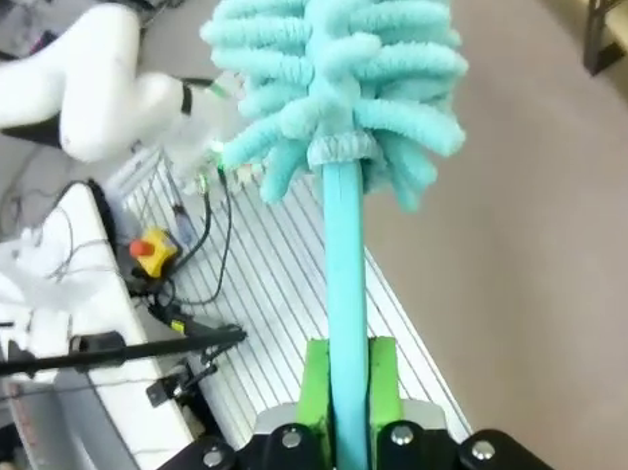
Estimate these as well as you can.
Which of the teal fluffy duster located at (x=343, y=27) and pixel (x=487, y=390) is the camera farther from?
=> pixel (x=487, y=390)
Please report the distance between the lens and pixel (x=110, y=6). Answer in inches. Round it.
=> about 27 inches
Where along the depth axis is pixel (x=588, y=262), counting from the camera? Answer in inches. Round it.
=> about 22 inches
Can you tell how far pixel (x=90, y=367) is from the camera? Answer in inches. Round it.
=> about 21 inches
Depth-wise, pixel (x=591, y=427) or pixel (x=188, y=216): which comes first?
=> pixel (x=591, y=427)
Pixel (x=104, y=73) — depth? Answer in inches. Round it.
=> about 27 inches
